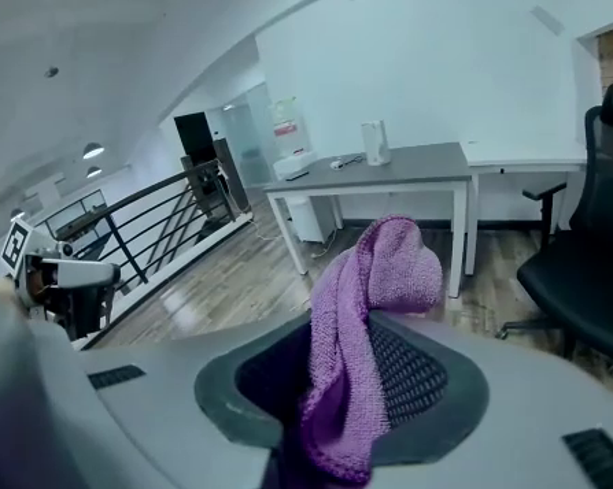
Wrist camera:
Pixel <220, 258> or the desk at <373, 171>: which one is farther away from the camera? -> pixel <220, 258>
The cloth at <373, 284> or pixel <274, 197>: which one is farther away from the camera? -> pixel <274, 197>
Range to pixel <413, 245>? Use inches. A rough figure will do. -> 4 in
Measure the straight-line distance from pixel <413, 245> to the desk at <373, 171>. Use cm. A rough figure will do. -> 100 cm
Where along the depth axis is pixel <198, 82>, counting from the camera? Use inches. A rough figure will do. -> 90 in
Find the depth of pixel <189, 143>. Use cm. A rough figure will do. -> 440 cm
